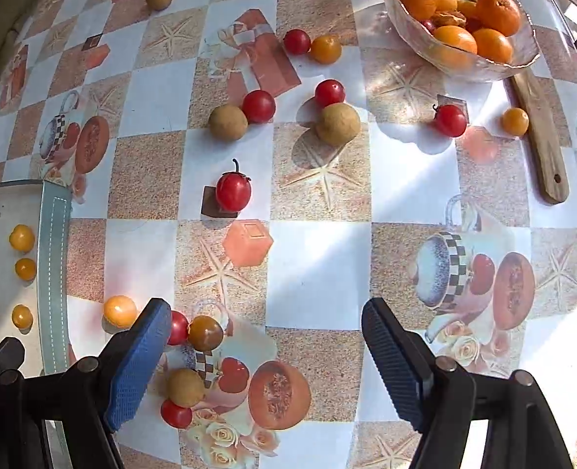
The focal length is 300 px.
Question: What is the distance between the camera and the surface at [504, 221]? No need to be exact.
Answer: 0.17 m

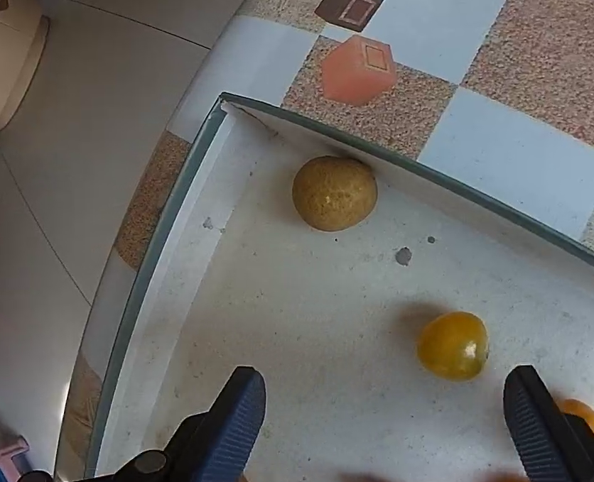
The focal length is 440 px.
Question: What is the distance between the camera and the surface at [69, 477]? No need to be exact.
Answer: 0.23 m

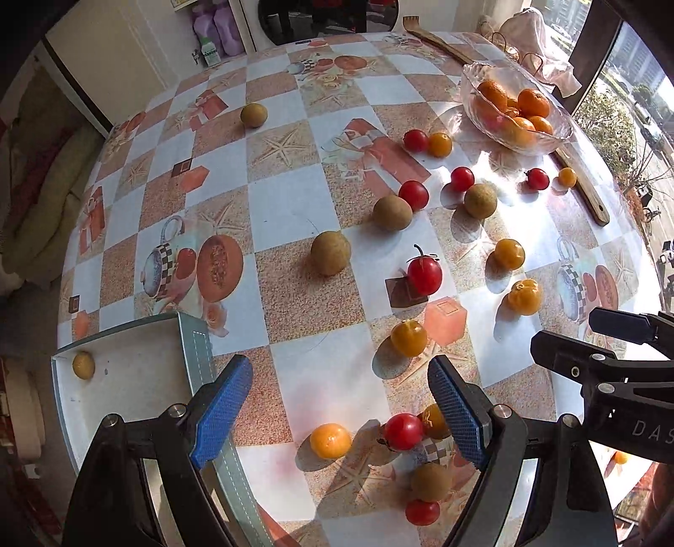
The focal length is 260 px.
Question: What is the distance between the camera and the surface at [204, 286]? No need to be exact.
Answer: 0.18 m

